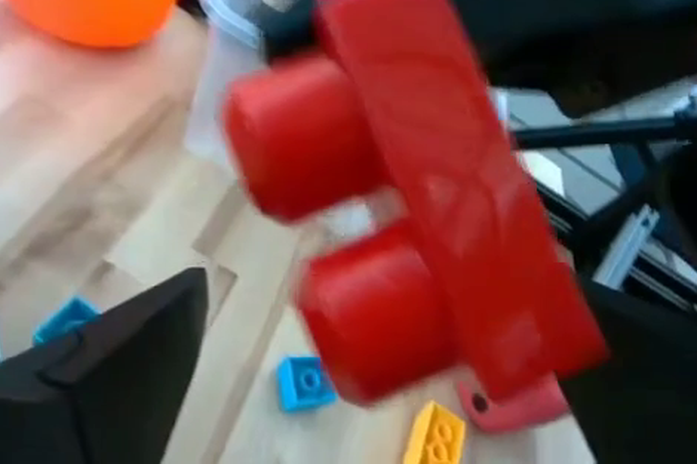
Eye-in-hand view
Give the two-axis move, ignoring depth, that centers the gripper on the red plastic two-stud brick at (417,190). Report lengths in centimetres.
right 0.3, up 3.4

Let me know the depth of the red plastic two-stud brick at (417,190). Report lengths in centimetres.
6.8

